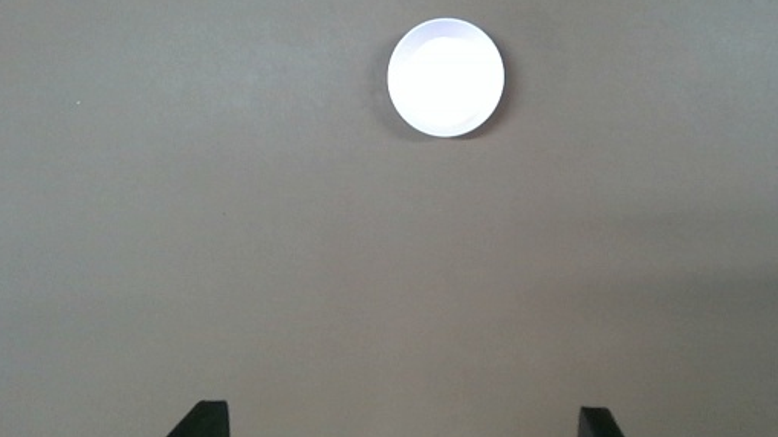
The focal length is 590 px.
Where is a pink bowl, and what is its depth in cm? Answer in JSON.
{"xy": [445, 77], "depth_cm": 63.4}
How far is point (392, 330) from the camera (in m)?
0.69
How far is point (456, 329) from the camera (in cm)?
68.1
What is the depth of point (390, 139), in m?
0.66
